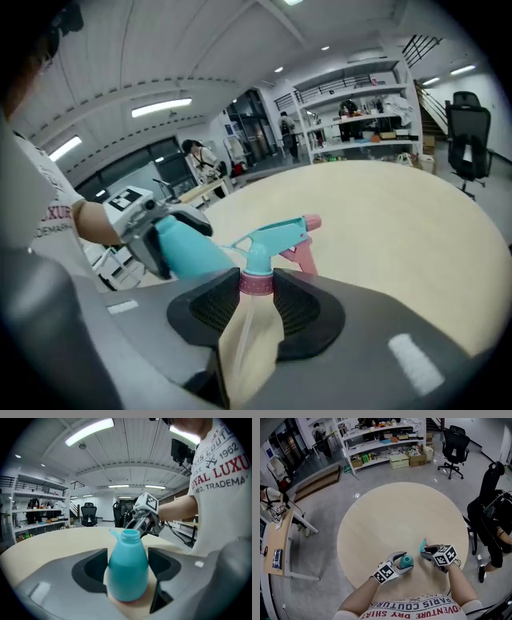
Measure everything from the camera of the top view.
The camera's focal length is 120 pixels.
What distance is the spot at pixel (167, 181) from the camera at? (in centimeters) 330.6 centimeters
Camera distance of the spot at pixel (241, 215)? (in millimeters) 446 millimeters
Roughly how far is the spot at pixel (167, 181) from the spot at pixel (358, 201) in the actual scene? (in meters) 4.426 meters
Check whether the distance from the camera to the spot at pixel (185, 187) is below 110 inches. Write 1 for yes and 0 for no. 0
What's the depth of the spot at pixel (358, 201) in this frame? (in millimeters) 250 millimeters
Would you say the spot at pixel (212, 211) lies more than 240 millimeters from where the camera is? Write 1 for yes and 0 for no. 1
